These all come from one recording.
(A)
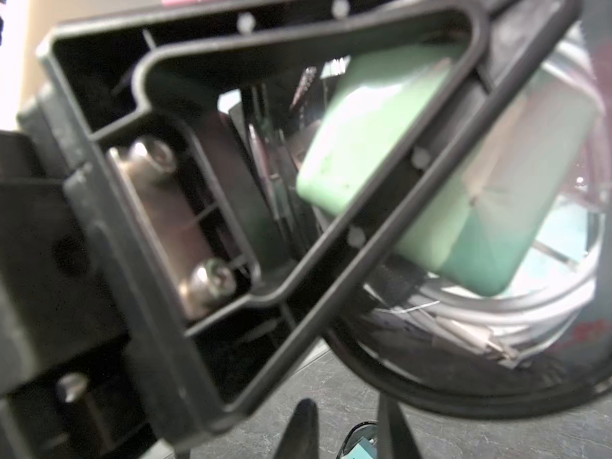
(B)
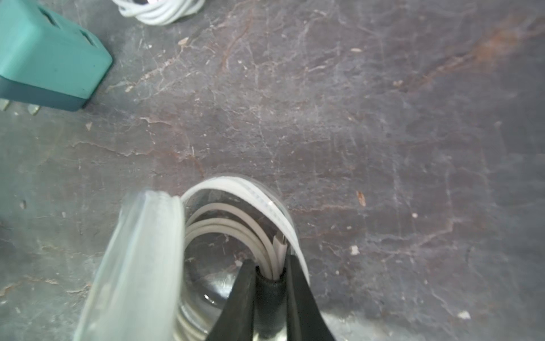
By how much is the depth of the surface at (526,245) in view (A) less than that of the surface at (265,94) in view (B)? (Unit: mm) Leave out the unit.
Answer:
47
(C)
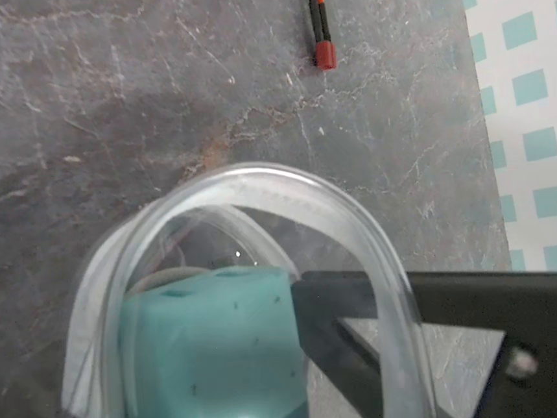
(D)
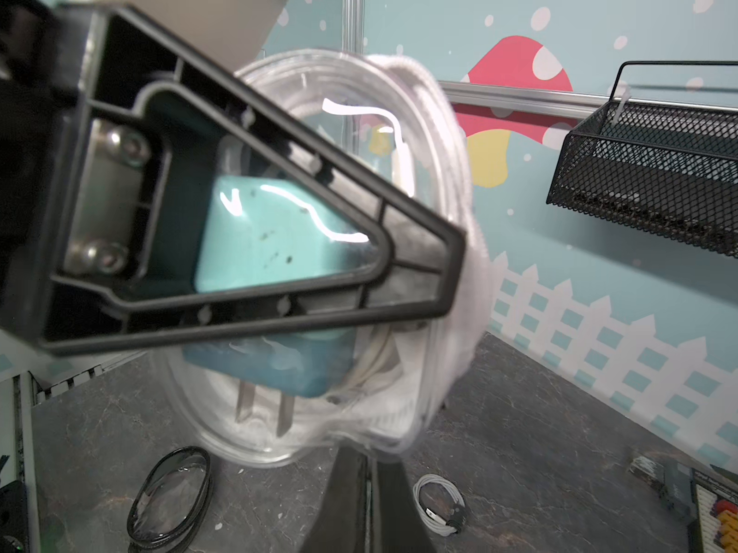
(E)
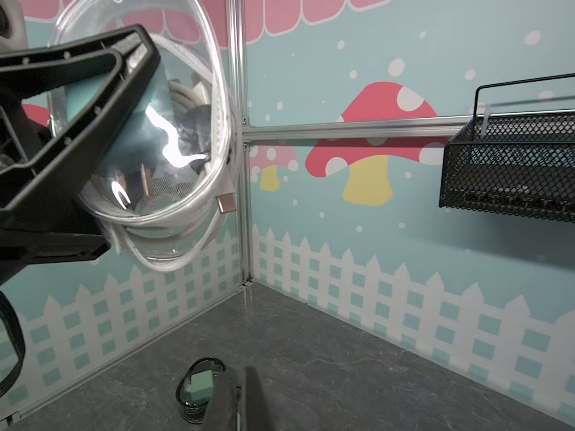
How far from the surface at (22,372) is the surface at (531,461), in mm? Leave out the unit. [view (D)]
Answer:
850
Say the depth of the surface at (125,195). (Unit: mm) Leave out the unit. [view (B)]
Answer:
130
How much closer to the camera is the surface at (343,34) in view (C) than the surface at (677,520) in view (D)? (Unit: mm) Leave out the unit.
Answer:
163
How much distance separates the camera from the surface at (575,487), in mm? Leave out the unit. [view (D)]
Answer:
444
